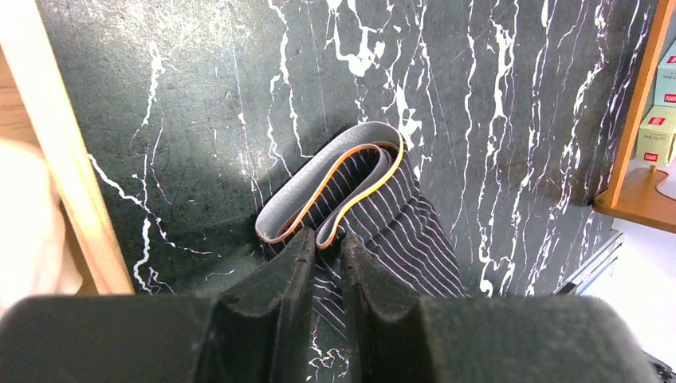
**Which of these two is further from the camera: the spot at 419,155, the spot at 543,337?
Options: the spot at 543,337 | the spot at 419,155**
the spot at 419,155

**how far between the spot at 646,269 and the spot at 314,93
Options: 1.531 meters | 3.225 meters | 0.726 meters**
0.726 meters

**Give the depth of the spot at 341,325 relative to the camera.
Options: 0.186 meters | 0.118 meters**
0.186 meters

